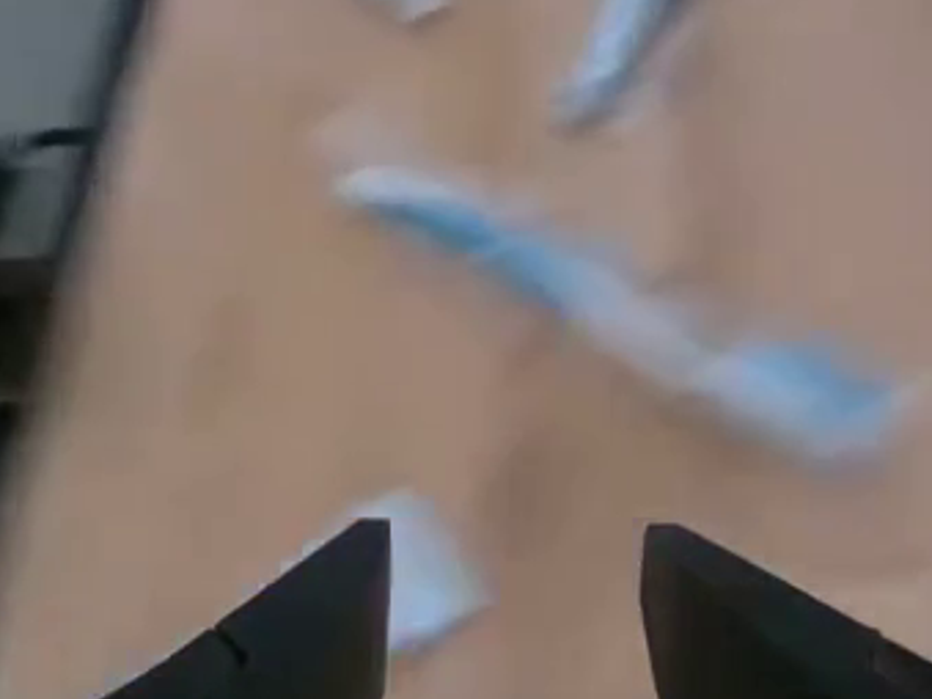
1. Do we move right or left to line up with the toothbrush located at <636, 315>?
right
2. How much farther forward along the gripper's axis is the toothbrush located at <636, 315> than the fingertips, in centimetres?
12 cm
